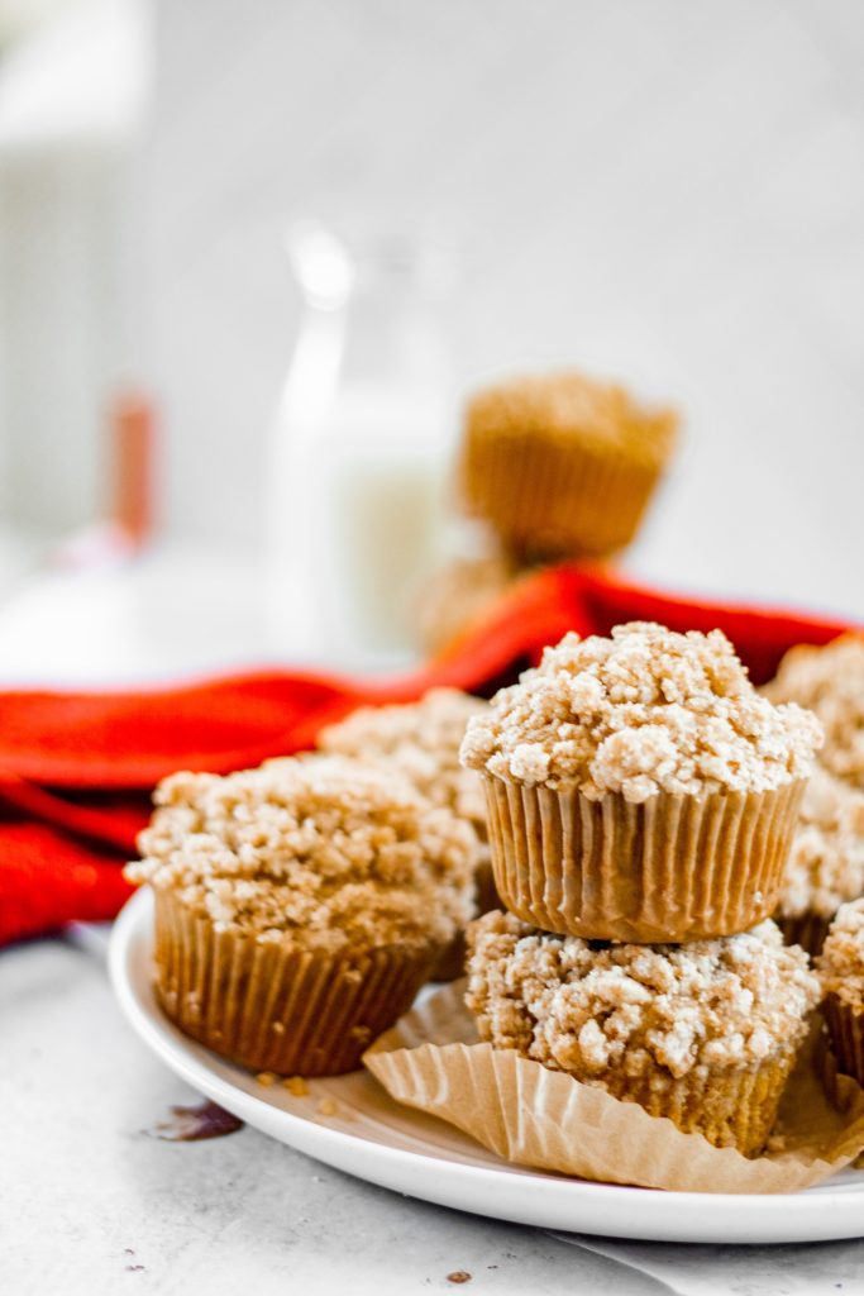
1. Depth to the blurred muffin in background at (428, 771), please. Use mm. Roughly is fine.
559 millimeters from the camera.
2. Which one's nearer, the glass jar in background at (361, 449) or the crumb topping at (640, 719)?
It looks like the crumb topping is nearer.
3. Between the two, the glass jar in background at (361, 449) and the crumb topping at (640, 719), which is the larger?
the glass jar in background
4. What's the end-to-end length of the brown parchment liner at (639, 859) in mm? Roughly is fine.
58 millimeters.
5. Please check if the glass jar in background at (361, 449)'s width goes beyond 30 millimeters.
Yep.
